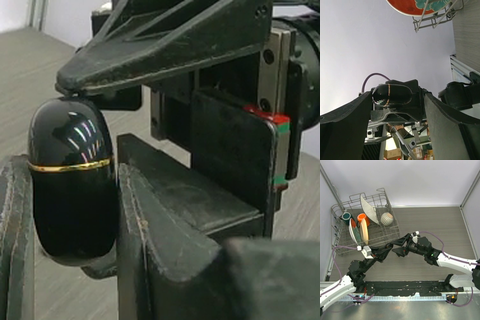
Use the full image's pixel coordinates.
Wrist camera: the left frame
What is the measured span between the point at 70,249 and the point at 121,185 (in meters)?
0.021

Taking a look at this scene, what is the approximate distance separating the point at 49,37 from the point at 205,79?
0.782 m

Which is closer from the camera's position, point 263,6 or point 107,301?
point 263,6

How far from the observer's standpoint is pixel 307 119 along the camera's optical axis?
23.6 cm

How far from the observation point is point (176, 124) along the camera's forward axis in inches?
10.23

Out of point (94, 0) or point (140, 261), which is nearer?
point (140, 261)

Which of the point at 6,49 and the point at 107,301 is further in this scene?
the point at 6,49

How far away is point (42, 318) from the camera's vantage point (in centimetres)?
41.2

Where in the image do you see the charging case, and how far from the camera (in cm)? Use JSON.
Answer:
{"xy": [70, 182], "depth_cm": 12.2}

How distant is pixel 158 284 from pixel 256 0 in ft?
0.419

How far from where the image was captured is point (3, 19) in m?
0.920

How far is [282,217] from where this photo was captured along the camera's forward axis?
0.629m

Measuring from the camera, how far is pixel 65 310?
426mm

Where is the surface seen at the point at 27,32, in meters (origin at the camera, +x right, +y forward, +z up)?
(-0.256, 0.927, 0.246)

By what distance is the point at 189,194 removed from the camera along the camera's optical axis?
0.696ft

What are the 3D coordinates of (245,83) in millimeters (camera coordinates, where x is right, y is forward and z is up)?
(34, 206, 31)

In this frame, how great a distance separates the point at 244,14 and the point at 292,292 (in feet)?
0.473

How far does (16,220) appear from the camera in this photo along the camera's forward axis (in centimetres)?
9.9
